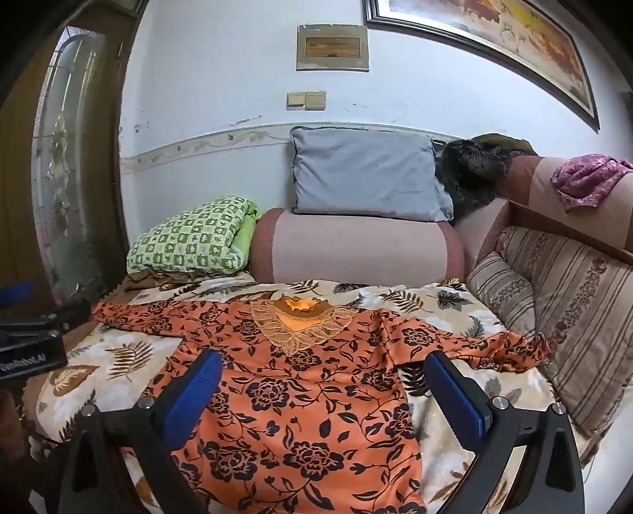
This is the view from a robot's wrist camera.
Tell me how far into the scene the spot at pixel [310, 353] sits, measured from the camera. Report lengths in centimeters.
Around 49.5 centimeters.
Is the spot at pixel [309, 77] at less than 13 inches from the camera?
no
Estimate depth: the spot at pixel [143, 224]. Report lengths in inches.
I'd say 43.6 inches.
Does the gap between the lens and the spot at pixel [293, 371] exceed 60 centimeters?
no
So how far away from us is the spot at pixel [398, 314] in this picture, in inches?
Somewhere near 23.1 inches.
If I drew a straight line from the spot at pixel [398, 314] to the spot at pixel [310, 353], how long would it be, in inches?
Close to 9.6 inches.
